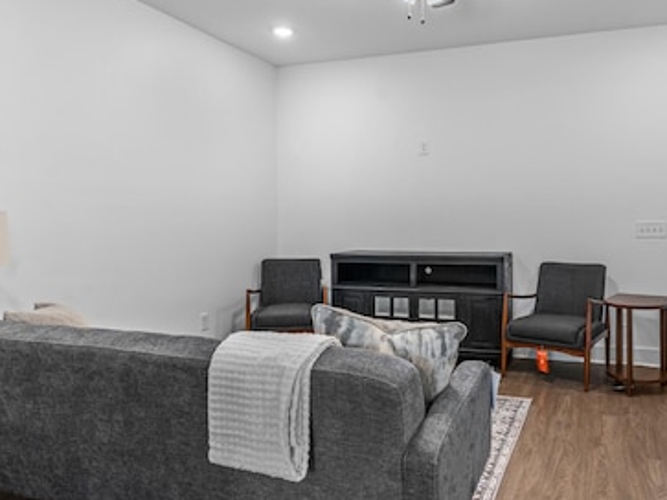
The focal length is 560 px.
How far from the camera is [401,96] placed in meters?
4.94

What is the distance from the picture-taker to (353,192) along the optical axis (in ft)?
17.1

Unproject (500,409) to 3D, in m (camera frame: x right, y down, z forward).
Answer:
(1.04, 0.98, 3.35)

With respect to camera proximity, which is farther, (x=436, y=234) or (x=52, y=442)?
(x=436, y=234)

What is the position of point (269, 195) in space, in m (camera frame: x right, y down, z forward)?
(-0.58, -0.52, 5.43)

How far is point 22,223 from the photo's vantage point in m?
3.28

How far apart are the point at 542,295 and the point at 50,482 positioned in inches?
132

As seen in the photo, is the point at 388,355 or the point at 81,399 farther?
the point at 81,399

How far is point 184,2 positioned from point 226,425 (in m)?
3.20

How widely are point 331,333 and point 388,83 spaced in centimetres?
362

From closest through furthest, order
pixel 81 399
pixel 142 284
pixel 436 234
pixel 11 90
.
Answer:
pixel 81 399 → pixel 11 90 → pixel 142 284 → pixel 436 234

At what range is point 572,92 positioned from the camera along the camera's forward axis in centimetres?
428

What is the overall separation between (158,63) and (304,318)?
84.2 inches

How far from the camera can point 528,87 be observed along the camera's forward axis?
444 centimetres

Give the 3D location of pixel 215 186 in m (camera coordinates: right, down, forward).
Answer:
(-0.93, -0.52, 4.73)

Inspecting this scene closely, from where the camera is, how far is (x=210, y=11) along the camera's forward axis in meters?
4.09

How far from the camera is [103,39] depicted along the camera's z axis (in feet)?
12.2

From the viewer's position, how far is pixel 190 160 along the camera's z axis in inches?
175

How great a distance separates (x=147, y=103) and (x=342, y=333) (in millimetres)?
2860

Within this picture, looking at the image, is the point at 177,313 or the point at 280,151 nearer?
the point at 177,313

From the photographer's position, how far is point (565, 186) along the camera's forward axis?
14.2 feet

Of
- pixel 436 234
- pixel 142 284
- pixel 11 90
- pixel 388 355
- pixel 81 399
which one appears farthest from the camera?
pixel 436 234

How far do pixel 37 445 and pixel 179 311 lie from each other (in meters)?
2.22
